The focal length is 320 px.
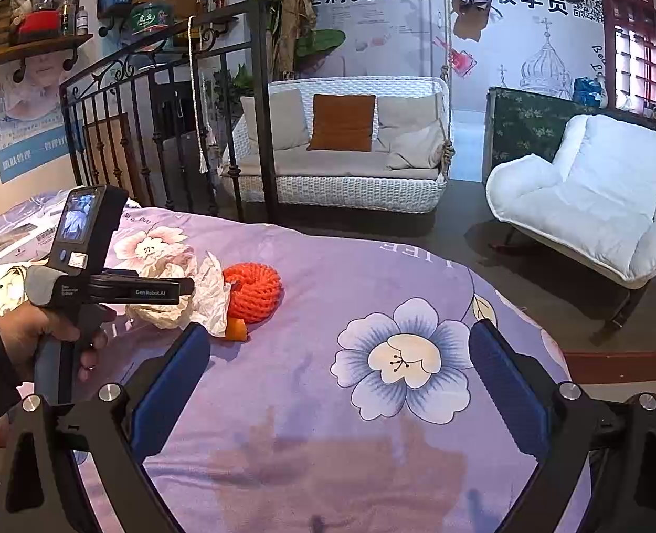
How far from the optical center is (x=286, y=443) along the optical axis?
9.00 inches

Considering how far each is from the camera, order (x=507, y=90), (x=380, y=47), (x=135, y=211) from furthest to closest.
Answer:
(x=380, y=47) → (x=507, y=90) → (x=135, y=211)

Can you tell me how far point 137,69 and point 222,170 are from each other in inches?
28.55

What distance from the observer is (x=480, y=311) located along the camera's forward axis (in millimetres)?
315

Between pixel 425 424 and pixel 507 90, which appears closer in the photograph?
pixel 425 424

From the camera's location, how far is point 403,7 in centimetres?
179.0

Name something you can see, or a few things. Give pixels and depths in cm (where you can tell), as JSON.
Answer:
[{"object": "white cushioned chair", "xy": [596, 199], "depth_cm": 100.2}, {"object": "white wicker swing sofa", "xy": [342, 193], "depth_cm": 135.6}, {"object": "orange knitted ring", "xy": [252, 289]}, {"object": "black iron bed rail", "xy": [160, 115], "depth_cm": 139.9}]

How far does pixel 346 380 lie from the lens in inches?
10.96

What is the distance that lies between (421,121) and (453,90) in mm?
917

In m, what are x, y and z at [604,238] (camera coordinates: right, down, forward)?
(0.882, -0.062, 0.751)

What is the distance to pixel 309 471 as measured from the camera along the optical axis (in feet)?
0.679

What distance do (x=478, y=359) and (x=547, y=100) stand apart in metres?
2.161

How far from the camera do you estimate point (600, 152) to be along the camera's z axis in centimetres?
113.6

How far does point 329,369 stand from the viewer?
0.954 ft

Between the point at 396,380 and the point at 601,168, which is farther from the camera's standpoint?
the point at 601,168

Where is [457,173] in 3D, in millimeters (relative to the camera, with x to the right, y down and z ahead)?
(1024, -721, 2324)

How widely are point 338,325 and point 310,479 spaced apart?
0.539 feet

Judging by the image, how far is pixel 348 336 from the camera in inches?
12.51
